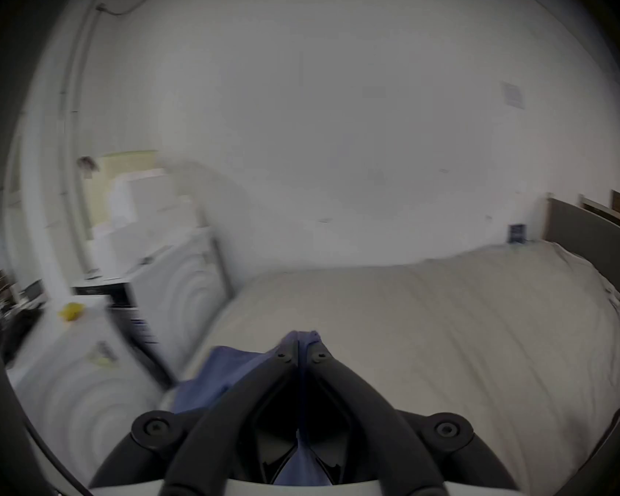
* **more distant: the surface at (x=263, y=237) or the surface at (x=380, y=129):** The surface at (x=263, y=237).
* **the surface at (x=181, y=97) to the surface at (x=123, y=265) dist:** 100 centimeters.
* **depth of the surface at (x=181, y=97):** 84 centimeters.
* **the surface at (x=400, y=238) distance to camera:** 105 centimeters.
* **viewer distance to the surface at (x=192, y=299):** 81 centimeters.
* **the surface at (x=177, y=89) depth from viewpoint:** 82 centimeters.
